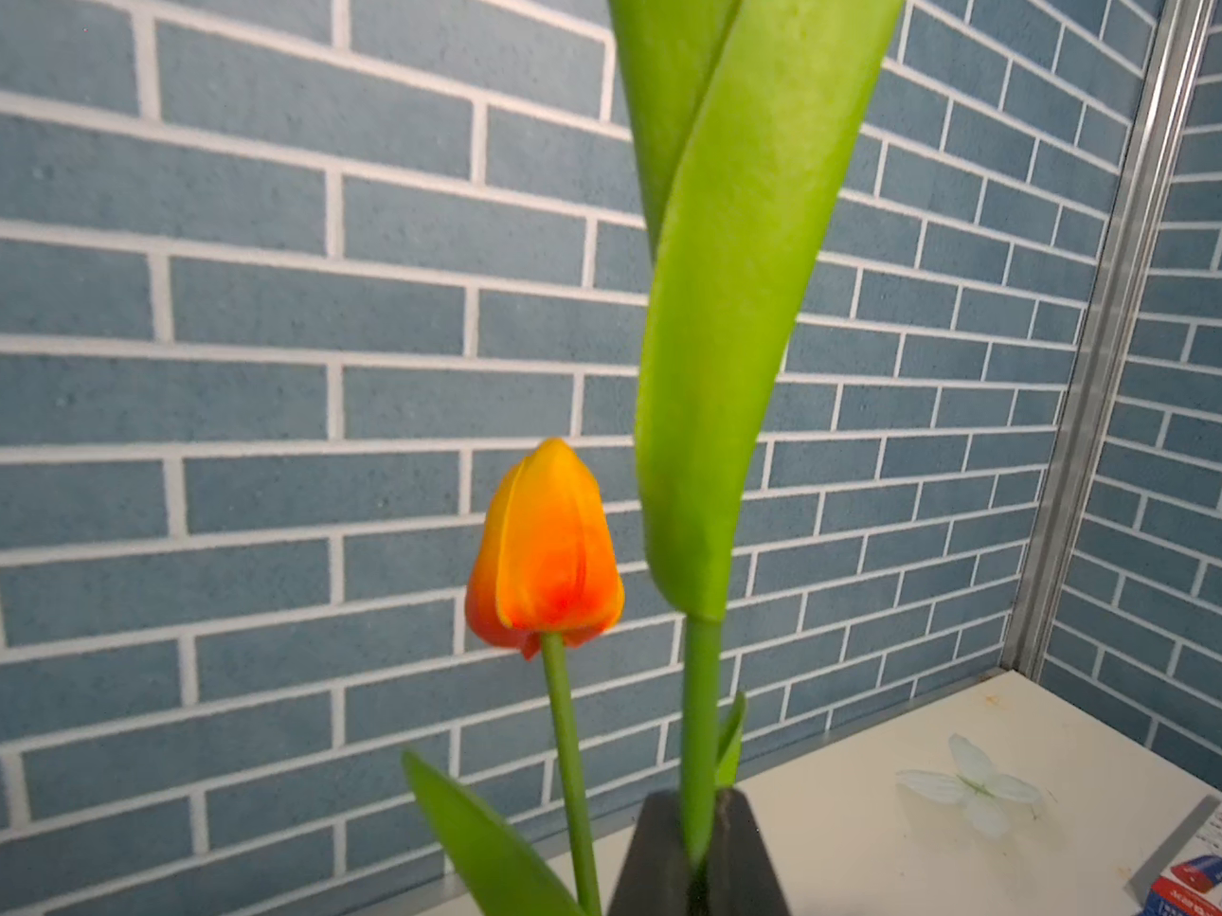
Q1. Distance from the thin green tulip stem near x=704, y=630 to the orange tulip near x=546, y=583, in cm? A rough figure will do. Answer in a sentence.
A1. The direct distance between the orange tulip near x=546, y=583 and the thin green tulip stem near x=704, y=630 works out to 6 cm.

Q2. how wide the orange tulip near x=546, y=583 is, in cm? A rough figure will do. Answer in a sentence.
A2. Side to side, the width of the orange tulip near x=546, y=583 is about 3 cm.

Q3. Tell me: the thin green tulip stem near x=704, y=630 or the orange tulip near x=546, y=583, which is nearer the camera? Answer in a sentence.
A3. Looking at the thin green tulip stem near x=704, y=630 and the orange tulip near x=546, y=583, what sits nearer the lens is the thin green tulip stem.

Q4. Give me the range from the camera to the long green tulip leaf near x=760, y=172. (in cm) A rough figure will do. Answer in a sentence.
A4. From where the picture was taken, the long green tulip leaf near x=760, y=172 is about 6 cm away.

